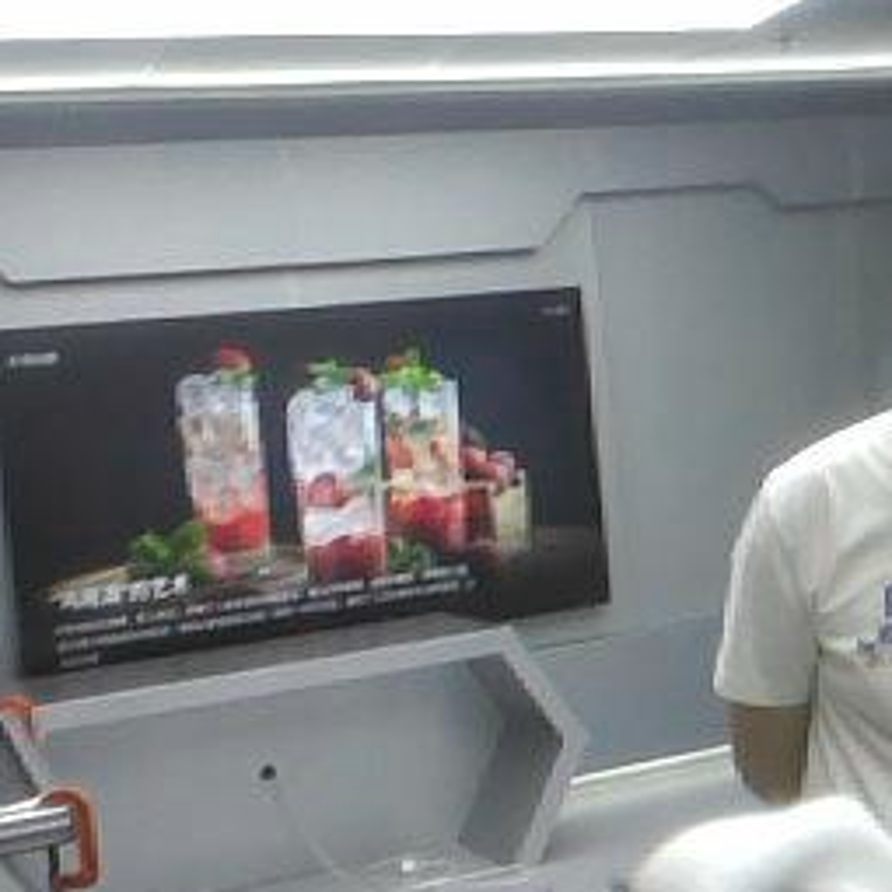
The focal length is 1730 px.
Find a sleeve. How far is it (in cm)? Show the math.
Pixel: (764, 662)
Opposite edges: (761, 706), (780, 532)
Size in pixels = sqrt((780 - 761)**2 + (706 - 532)**2) = 175 px
Real size ~ 16.3 cm
Distance = focal length * real size / size in pixels = 1730 * 16.3 / 175 = 161.1 cm
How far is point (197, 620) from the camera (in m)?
4.862
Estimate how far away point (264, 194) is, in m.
4.904
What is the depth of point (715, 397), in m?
5.506
